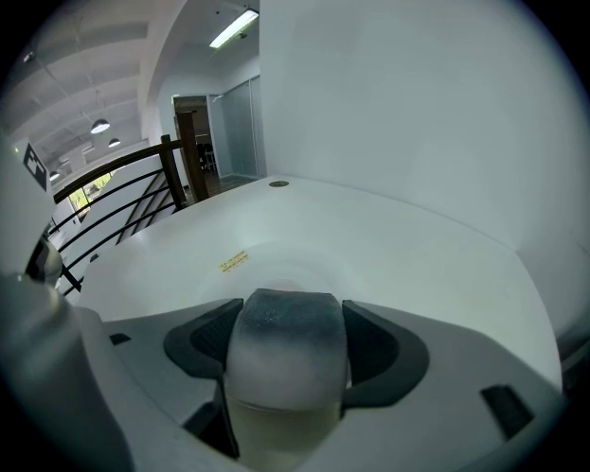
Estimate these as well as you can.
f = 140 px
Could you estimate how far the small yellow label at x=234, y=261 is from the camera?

17.3cm

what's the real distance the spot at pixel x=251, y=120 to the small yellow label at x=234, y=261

414.9cm

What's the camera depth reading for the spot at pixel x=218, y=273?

16.0cm

